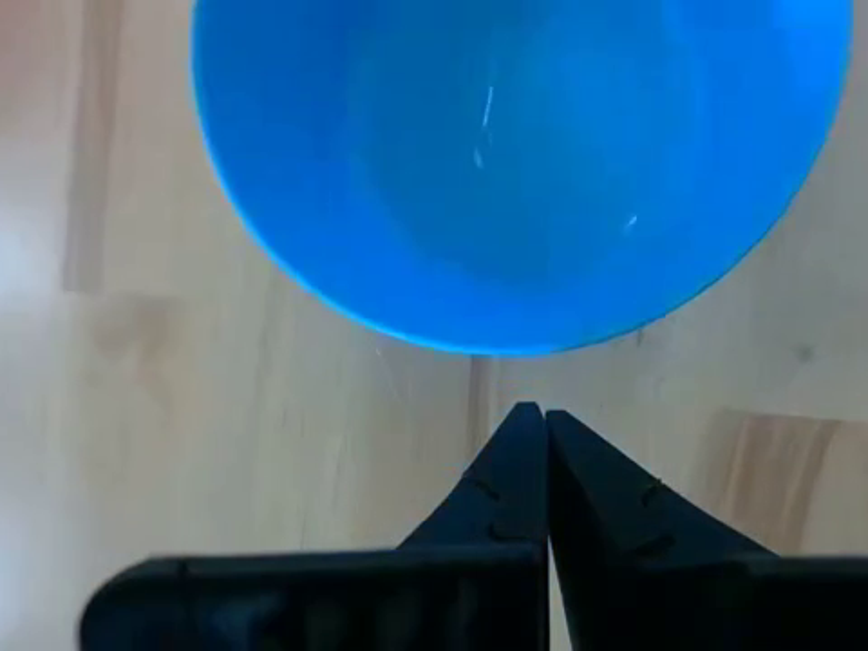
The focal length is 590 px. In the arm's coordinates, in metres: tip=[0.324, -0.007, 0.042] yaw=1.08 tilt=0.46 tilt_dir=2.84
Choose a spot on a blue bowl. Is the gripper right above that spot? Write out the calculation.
Blue bowl: at (510, 165)
Where the gripper would land: (552, 422)
Offset right in the image ≈ -0.010 m
Offset up in the image ≈ 0.065 m
Image right, in the arm's axes = (cos(yaw), sin(yaw)) = (cos(1.08), sin(1.08)) = (0.471, 0.882)
Image up, in the arm's axes = (-sin(yaw), cos(yaw)) = (-0.882, 0.471)
Move = offset right × image right + offset up × image up = -0.010 × (0.471, 0.882) + 0.065 × (-0.882, 0.471) = (-0.062, 0.022) m
New position = tip + move = (0.324, -0.007) + (-0.062, 0.022) = (0.262, 0.015) m
Distance to move = √((-0.062)² + 0.022²) = 0.066 m
Lined up (within 0.02 m)? 0.066 ≥ 0.02, so no
